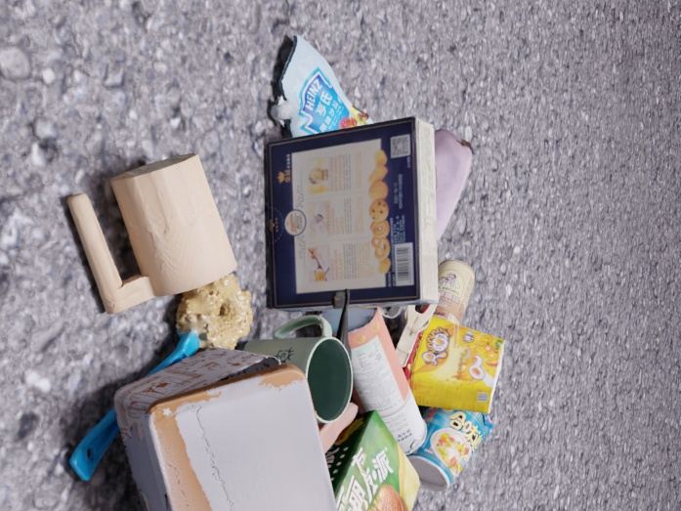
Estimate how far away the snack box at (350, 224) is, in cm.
92.1
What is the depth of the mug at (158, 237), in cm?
77.1
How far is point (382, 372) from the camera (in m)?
1.008
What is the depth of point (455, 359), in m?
1.082
